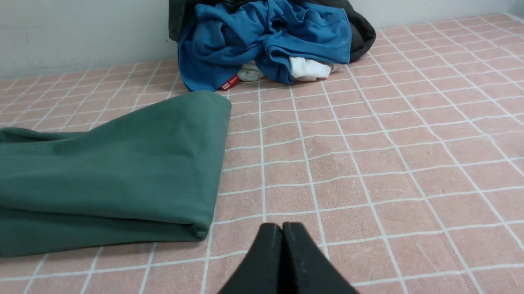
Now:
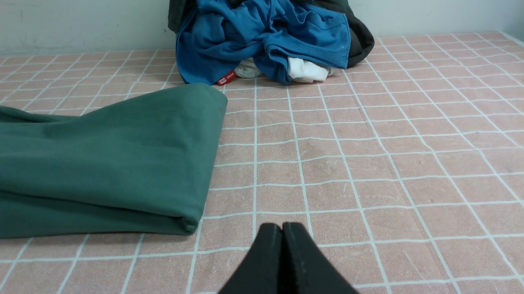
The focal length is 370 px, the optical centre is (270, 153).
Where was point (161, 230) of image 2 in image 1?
[173, 238]
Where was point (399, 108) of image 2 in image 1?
[404, 99]
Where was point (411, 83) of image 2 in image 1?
[416, 73]
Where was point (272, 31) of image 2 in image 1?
[272, 32]
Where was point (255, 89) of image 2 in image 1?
[259, 91]
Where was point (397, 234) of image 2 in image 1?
[409, 227]
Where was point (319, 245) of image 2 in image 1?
[329, 243]
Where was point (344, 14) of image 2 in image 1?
[343, 9]
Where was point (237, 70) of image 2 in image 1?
[240, 74]
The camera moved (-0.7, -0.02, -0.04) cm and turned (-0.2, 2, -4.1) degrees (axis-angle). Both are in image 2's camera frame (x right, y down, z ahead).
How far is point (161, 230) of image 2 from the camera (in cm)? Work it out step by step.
Same point in image 1: (173, 238)
Lens distortion: small
Without the rotation = (173, 238) rotated by (0.2, -2, 4.1) degrees = (153, 230)
Shift in x = 153 - 161 = -8 px, too small to triangulate
Estimated depth ~ 32.3 cm
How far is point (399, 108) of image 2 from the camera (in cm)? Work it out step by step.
Same point in image 1: (404, 99)
Lens distortion: small
Without the rotation = (404, 99) rotated by (0.2, -2, 4.1) degrees = (393, 107)
Shift in x = 393 - 399 = -6 px, too small to triangulate
Estimated depth ~ 49.1 cm
